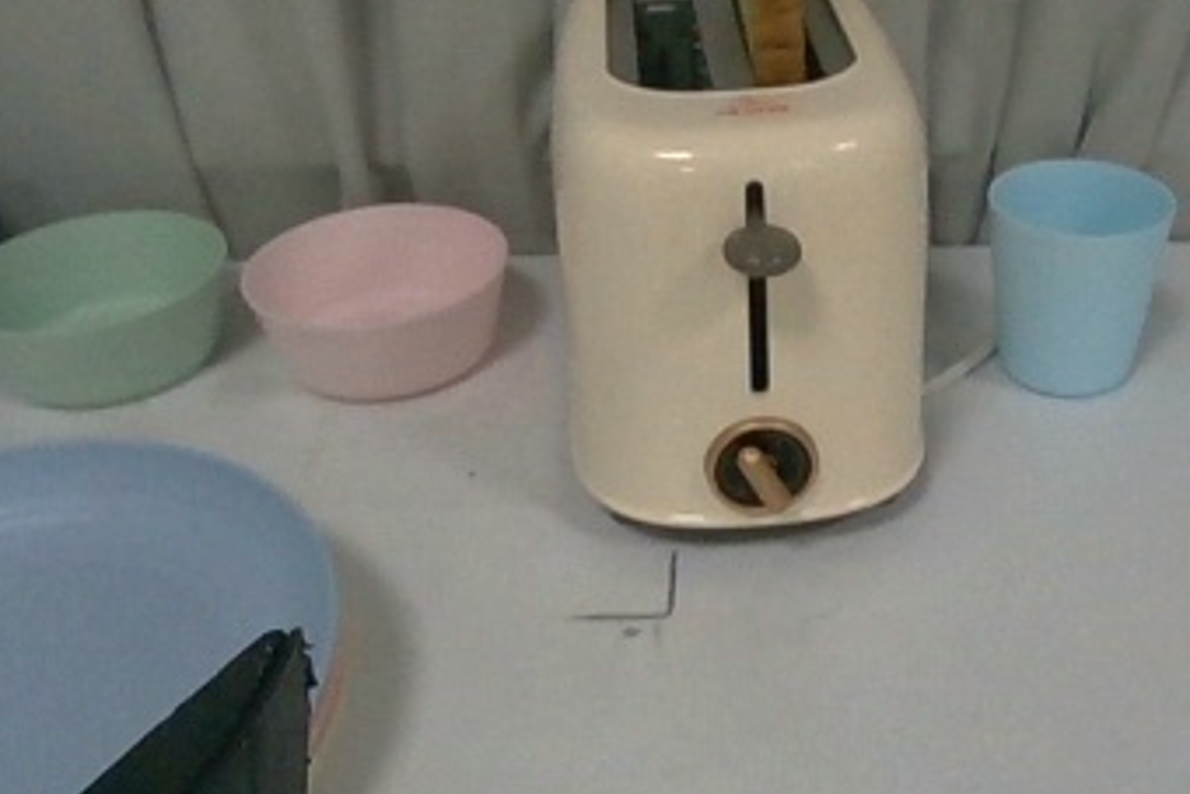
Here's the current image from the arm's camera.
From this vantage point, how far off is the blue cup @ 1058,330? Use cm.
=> 58.4
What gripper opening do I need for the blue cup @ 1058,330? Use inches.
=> 2.5
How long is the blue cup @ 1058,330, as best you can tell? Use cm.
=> 10.5
